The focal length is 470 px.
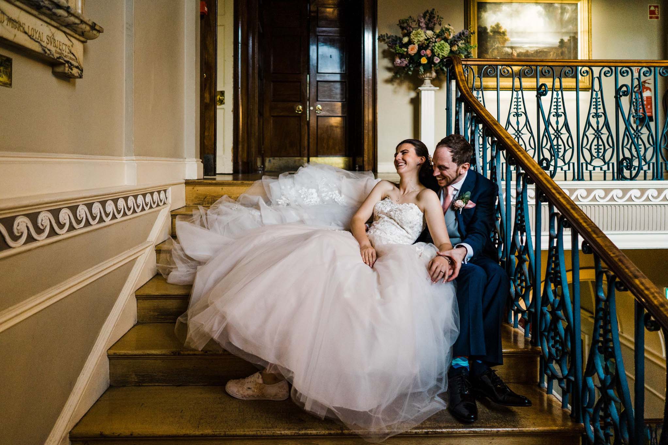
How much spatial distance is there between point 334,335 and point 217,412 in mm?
671

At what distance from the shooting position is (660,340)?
6.46 meters

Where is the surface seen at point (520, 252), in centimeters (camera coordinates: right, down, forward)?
(97, 16, 243)

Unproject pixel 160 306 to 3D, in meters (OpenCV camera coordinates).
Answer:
(-0.96, 0.46, 2.59)

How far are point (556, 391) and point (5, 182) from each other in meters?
3.88

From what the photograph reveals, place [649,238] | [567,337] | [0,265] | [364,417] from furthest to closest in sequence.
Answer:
[649,238] → [567,337] → [364,417] → [0,265]

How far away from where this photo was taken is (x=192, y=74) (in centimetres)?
380

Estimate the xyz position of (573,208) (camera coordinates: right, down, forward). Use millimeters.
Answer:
(1030, -62, 2018)

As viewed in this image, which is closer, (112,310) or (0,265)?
(0,265)

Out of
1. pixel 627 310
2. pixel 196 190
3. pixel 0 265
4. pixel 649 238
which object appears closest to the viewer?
pixel 0 265

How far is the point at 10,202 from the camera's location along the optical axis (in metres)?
1.48

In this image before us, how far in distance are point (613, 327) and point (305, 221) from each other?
1688 millimetres

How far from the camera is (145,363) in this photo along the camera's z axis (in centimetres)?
225

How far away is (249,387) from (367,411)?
23.7 inches

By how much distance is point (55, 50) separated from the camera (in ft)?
5.83

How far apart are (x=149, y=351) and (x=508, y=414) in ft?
5.46

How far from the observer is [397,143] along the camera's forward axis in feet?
21.6

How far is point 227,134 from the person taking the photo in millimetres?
5918

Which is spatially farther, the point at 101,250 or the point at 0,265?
the point at 101,250

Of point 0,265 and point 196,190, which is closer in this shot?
point 0,265

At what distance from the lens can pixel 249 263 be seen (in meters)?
2.16

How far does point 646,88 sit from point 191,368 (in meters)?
6.37

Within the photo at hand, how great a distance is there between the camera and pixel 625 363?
7133mm
